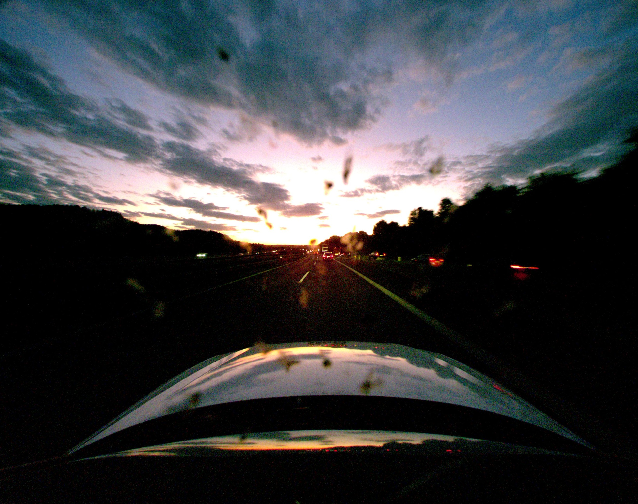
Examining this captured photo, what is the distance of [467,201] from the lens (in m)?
35.9

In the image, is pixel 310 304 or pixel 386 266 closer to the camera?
pixel 310 304

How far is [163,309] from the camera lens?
6.62m

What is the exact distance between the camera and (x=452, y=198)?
4248 centimetres

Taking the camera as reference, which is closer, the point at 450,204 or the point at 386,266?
the point at 386,266

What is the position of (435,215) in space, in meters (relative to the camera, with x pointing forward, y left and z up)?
(47.76, -22.31, 6.88)

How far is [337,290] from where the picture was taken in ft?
30.8

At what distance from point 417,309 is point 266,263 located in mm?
21832

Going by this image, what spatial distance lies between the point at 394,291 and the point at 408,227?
1840 inches

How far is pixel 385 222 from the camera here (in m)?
70.2

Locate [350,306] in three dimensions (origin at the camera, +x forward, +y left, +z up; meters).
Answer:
(6.63, -0.75, -1.52)

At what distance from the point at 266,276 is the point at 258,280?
2.32 m

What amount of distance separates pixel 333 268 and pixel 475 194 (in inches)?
1116

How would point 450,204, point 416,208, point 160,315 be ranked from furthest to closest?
point 416,208 > point 450,204 > point 160,315

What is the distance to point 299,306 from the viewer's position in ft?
22.0

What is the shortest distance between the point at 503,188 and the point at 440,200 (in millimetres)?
9189

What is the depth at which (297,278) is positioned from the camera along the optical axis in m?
14.1

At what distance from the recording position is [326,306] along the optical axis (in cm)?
668

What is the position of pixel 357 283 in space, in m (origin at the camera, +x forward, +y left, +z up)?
(11.51, -1.66, -1.55)

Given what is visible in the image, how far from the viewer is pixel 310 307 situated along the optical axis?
21.3 feet

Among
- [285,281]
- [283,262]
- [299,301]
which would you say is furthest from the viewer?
[283,262]

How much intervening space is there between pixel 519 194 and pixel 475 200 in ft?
17.3
